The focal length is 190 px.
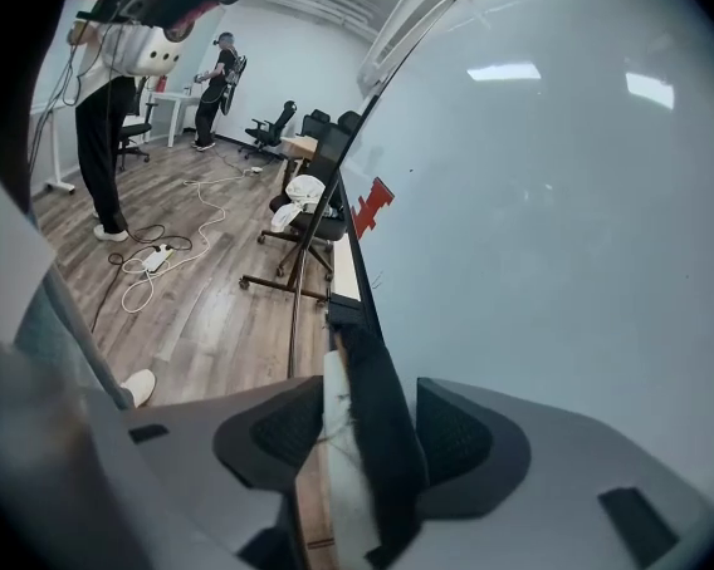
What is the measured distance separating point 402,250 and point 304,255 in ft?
2.792

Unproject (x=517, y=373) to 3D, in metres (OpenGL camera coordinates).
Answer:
(0.075, -0.042, -0.067)

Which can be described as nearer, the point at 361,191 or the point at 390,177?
the point at 390,177

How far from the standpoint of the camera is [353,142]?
0.600 metres

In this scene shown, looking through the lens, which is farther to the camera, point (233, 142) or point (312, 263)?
point (233, 142)

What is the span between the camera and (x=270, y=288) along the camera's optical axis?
3.948 feet

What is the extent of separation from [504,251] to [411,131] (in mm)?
249

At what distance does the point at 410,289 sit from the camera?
0.509 feet

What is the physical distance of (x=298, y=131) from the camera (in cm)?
282.2

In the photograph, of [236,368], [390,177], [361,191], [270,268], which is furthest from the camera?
[270,268]

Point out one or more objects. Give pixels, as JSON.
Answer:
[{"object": "whiteboard eraser", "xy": [389, 456]}]

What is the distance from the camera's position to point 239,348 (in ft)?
2.787

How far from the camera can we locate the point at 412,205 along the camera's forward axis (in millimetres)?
181

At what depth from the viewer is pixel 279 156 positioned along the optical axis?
3.125 m

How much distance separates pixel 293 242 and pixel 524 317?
5.728 feet

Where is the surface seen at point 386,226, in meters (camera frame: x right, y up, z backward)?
(0.035, 0.071, -0.221)

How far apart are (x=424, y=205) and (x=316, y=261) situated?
1.496 meters

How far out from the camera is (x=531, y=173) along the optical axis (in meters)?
0.076
